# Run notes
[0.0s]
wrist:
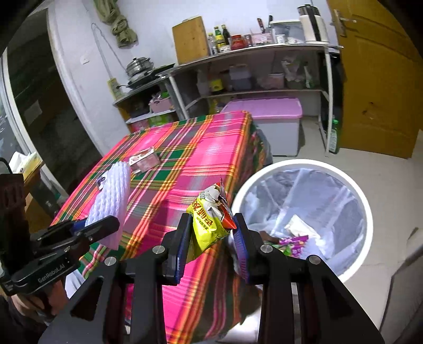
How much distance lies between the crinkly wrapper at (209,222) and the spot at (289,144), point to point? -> 99.0 centimetres
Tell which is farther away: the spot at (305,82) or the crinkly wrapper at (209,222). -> the spot at (305,82)
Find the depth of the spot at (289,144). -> 92.7 centimetres
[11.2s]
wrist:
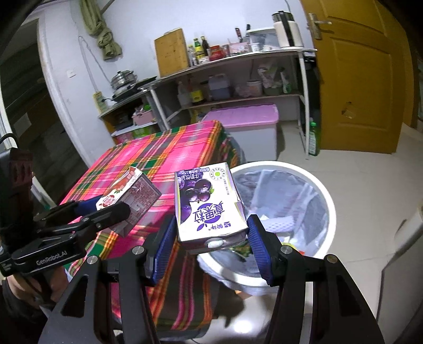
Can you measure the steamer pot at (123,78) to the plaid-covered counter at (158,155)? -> 146.2 centimetres
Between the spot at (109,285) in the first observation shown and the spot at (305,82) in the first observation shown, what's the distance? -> 128.6 centimetres
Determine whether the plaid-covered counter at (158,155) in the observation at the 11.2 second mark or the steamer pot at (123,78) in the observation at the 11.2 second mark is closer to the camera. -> the plaid-covered counter
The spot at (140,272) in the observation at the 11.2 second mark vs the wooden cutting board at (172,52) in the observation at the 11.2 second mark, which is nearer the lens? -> the spot at (140,272) in the observation at the 11.2 second mark
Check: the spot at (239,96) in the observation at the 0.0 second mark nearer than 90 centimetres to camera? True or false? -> false
